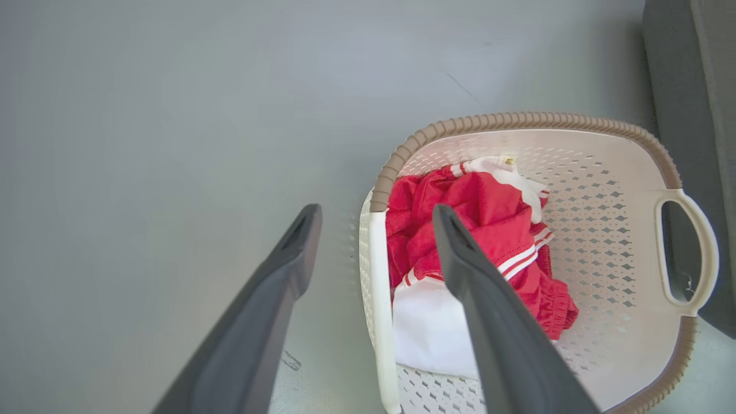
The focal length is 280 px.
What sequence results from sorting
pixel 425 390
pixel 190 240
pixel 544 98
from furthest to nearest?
pixel 544 98
pixel 190 240
pixel 425 390

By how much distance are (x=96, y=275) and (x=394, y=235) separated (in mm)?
301

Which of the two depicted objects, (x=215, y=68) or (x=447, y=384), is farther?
(x=215, y=68)

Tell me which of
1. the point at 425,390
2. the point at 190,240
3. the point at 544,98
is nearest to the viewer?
the point at 425,390

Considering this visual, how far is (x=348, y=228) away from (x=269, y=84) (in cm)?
19.6

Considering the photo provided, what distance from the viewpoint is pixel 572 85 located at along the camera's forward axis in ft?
1.296

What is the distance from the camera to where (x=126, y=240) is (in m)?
0.278

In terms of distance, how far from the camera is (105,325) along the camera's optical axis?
0.262 metres

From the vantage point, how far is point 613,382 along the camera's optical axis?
22.3 cm

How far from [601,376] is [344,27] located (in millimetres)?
466

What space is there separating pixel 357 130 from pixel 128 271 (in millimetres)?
292

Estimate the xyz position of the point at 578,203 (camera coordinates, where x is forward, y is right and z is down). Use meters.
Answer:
(0.296, 0.228, 0.006)

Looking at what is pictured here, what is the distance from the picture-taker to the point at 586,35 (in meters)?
0.409

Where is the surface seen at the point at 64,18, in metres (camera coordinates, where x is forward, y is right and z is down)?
(0.278, -0.329, -0.195)

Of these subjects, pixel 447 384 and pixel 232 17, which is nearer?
pixel 447 384

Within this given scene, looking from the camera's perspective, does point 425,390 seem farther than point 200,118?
No

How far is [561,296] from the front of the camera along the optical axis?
0.267m

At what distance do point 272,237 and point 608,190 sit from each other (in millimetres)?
352

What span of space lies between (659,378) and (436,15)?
47.0 cm

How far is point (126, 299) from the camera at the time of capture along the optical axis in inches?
10.63

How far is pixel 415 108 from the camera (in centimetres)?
37.5

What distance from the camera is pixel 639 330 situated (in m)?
0.243

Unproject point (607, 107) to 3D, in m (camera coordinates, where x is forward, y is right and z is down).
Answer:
(0.410, 0.366, -0.137)
